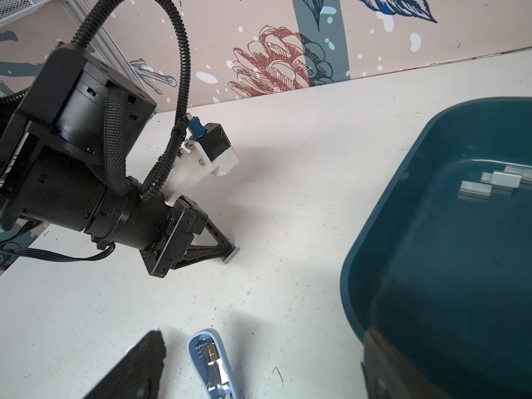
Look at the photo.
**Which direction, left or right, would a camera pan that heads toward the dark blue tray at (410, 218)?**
Right.

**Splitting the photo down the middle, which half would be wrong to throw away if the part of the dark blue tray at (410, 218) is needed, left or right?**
Right.

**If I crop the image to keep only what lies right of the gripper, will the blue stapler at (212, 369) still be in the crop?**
No.

